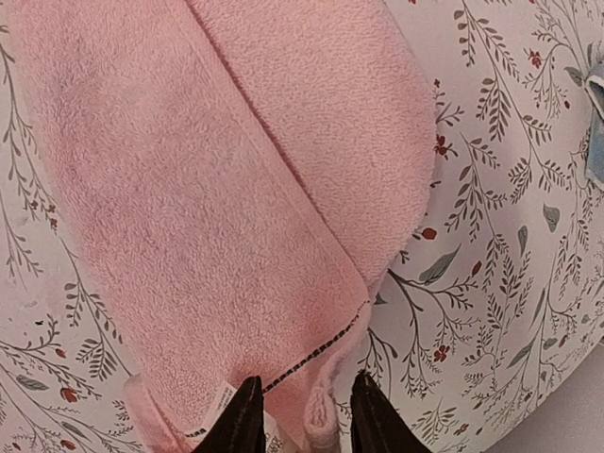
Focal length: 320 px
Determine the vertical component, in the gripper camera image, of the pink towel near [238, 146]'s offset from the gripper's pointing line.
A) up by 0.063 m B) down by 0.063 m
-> A)
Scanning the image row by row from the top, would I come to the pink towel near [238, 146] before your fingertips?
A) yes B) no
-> A)
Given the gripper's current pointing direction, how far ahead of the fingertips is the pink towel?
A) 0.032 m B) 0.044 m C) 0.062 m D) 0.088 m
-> C)
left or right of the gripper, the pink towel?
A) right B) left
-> B)
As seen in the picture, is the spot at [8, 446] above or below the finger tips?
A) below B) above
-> A)
